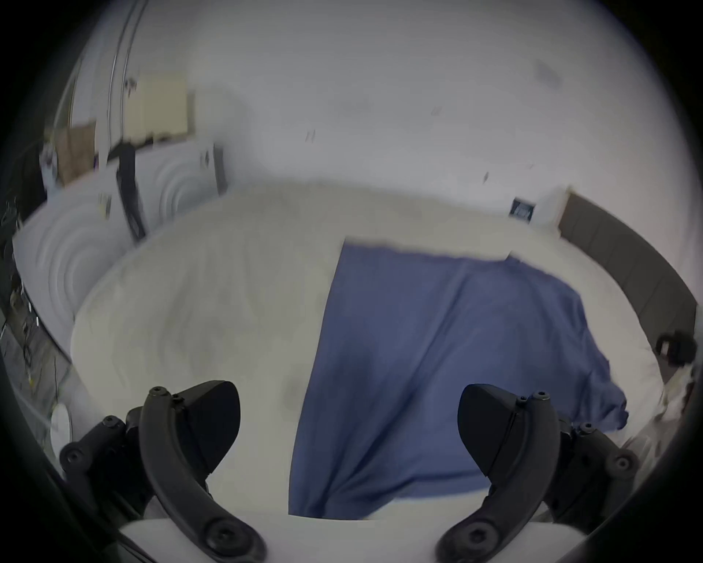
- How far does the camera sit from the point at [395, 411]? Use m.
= 0.215
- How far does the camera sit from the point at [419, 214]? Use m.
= 0.754
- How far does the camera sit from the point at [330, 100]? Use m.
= 0.808
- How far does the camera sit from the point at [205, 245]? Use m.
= 0.475
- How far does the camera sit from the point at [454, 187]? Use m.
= 0.976
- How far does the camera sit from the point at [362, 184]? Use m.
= 1.066
